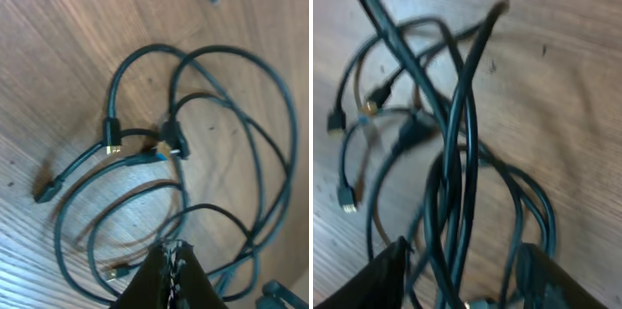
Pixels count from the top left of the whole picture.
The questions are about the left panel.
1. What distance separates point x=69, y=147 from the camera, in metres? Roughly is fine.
0.24 m
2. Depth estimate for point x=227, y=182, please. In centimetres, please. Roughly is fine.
38 cm
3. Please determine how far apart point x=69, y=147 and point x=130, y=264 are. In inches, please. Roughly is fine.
7 in
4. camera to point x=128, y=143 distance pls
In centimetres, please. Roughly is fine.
26 cm
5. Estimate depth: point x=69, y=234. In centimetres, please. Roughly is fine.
28 cm
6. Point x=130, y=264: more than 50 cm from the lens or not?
Nope
